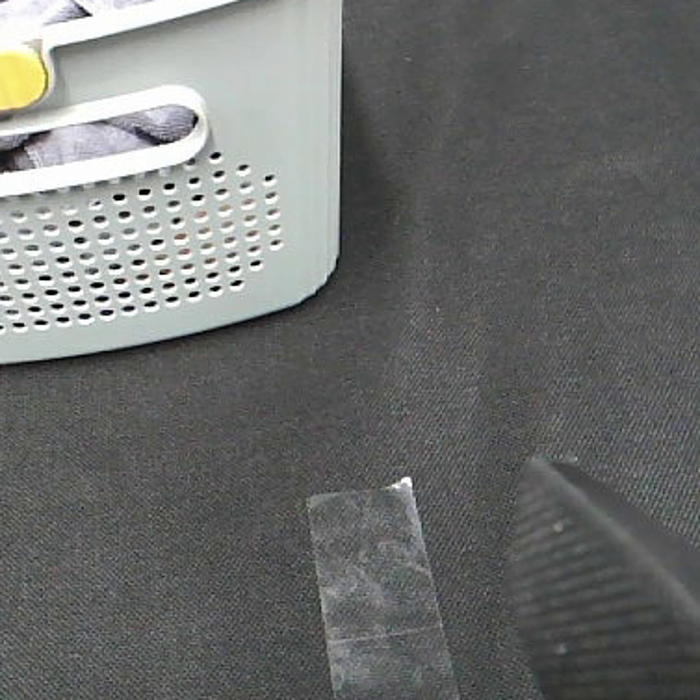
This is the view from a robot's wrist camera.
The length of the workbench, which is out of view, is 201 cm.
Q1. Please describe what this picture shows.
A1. The picture shows part of a light grey plastic basket holding grey fabric on a dark cloth surface, with a strip of transparent tape and a ribbed black gripper finger in the foreground.

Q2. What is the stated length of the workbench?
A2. The stated length of the workbench is 201 cm.

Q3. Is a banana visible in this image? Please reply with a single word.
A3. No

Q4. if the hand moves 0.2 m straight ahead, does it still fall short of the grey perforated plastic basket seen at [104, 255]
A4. yes

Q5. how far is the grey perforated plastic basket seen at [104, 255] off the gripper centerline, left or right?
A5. 0.051 m to the left

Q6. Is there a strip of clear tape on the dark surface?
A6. Yes, there is.

